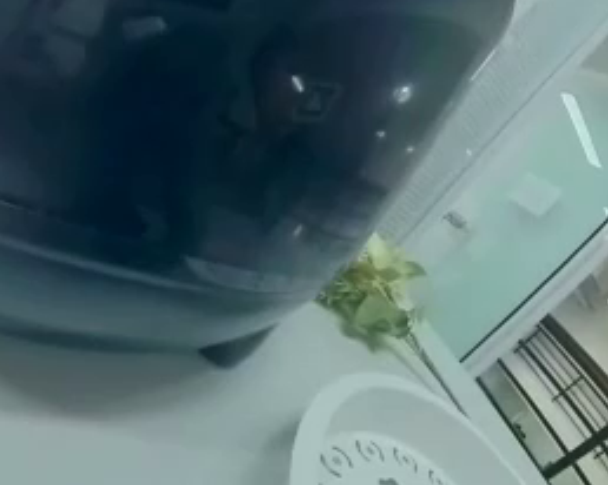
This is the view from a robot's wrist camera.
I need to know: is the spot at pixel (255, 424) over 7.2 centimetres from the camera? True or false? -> True
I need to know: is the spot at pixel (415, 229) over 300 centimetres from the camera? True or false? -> False
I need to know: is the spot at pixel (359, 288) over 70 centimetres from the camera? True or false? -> False
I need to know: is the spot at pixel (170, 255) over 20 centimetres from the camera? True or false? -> False
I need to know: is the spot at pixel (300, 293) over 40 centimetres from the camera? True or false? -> False
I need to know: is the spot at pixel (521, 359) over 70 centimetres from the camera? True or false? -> True
